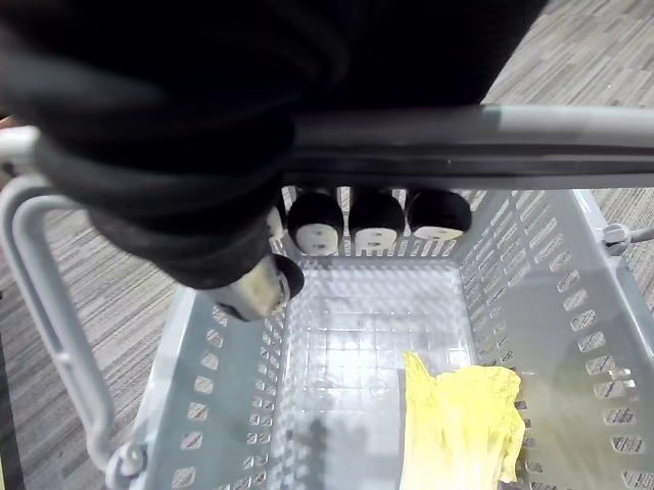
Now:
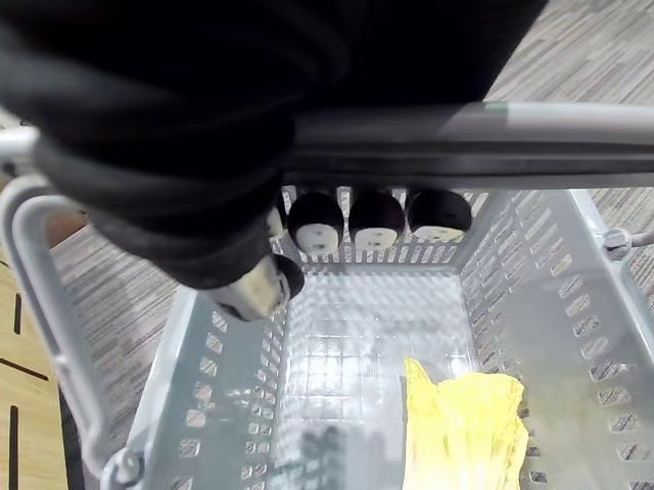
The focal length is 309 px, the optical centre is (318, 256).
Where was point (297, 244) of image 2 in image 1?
on the gripper
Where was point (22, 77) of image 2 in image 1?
on the gripper
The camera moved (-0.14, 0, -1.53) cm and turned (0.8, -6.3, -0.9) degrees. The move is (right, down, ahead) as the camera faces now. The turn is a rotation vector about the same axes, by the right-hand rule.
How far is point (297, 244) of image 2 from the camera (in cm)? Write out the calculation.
Match in image 1: it moves with the camera, so can't triangulate
Depth by eye ≈ 11.0 cm
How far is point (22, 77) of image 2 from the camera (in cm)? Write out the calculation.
Match in image 1: it moves with the camera, so can't triangulate
Depth by eye ≈ 4.0 cm
